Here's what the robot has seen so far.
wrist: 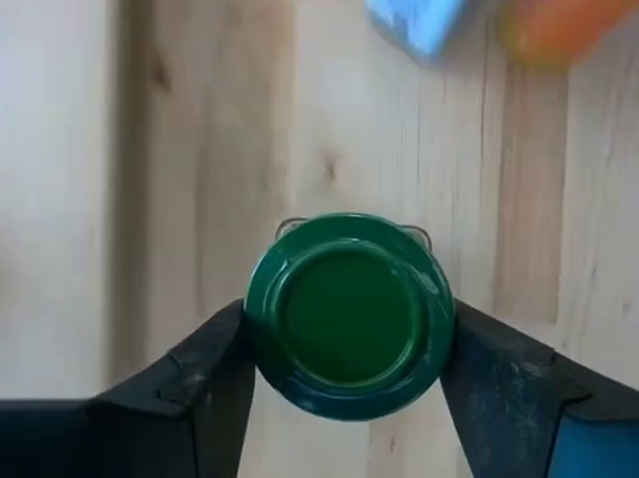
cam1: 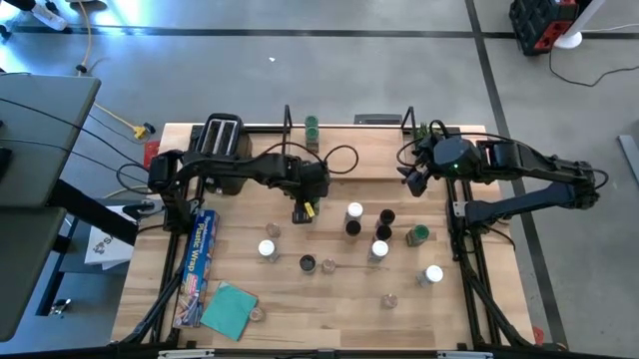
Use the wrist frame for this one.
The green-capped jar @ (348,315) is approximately 41 millimetres in width.
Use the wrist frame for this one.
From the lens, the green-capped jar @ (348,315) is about 90 millimetres away.
